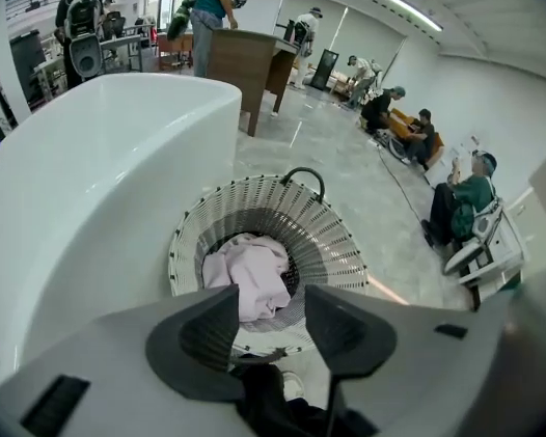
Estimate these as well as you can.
- Estimate the distance between the camera and pixel column 144, row 228. I need it in centimetres. Just the number.
= 20.0
- What is the distance between the camera and pixel column 337, row 110? I need it in centimetres. Just the number.
= 257.0
- What is the depth separation between pixel column 260, row 98 and pixel column 390, row 197, the farther of the two? I need it in centimetres. Just the number.
= 39.0
- Depth reading at pixel column 224, row 132? I need it in centimetres. Just the number.
= 31.8
